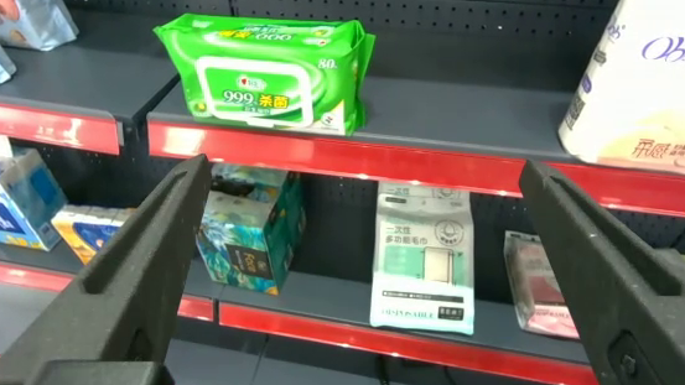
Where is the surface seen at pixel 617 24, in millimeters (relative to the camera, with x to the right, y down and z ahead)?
(225, -138, 335)

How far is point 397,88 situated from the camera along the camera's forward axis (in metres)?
0.49

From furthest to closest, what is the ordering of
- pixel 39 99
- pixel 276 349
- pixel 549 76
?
1. pixel 276 349
2. pixel 549 76
3. pixel 39 99

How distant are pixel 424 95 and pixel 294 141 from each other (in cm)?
17.0

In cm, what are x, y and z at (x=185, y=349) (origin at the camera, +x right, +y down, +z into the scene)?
(-36.1, 36.2, 93.9)

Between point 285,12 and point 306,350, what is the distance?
718 mm

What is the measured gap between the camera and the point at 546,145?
415 millimetres

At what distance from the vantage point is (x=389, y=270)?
671mm

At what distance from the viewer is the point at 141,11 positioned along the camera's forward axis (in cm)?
65.2

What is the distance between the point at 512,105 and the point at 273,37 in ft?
0.92

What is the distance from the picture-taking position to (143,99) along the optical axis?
454mm

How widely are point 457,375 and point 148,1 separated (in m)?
0.92

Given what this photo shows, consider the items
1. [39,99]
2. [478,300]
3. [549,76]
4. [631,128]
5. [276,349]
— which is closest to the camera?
[631,128]

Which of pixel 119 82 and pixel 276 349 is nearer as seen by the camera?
pixel 119 82

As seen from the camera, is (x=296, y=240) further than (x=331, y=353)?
No

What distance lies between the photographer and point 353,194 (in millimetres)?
851

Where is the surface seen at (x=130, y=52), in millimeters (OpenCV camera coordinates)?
(-285, -188, 545)

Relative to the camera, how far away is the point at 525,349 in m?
0.65

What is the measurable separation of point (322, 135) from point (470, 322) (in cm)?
41.9

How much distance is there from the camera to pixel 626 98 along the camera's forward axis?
1.151 feet

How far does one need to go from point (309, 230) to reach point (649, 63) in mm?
599

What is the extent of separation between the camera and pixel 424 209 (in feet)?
2.30

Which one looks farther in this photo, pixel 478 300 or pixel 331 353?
pixel 331 353
